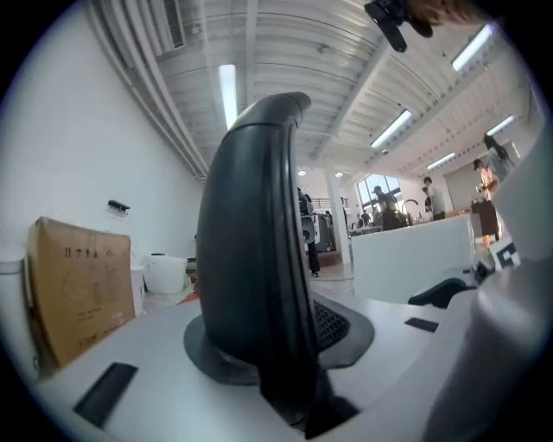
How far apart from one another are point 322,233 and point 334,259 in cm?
76.2

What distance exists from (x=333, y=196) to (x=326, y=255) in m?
1.47

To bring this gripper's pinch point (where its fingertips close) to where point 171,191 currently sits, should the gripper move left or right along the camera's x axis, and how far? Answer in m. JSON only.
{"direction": "left", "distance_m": 2.029}

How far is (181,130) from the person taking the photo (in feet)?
5.67

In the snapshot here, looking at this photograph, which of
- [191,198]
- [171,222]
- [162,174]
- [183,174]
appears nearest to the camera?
[162,174]

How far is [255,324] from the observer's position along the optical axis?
5.5cm

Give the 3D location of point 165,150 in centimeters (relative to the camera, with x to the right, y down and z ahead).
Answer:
(-201.9, -135.0, 179.3)

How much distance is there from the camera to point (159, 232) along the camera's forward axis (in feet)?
5.76

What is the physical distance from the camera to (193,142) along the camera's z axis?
6.654ft

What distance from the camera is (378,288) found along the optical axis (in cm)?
63.6

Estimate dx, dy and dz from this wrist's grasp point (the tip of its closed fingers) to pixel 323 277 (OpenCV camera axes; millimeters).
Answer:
(728, 771, 1740)

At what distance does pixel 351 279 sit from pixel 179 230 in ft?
10.52

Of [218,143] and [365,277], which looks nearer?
[365,277]

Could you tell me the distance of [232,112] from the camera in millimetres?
1564

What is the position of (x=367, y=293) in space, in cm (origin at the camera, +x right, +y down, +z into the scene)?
(62.6, 47.2, 71.8)

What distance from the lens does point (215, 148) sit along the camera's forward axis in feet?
8.79

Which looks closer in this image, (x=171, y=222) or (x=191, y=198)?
(x=171, y=222)

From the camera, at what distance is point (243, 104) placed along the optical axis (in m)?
1.73

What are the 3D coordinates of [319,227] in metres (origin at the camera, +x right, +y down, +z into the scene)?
(1.158, 0.099, 3.351)

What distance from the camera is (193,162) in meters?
2.64

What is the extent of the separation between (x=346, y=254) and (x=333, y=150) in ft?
8.75

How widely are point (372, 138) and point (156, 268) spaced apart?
4.83 meters

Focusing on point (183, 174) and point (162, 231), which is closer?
point (162, 231)

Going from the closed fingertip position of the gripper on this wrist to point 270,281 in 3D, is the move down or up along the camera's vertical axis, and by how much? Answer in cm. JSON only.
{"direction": "up", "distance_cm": 2.7}

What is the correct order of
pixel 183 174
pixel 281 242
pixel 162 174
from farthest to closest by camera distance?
pixel 183 174 → pixel 162 174 → pixel 281 242

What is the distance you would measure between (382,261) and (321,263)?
2341mm

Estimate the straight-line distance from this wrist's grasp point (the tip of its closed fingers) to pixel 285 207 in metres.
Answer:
0.07
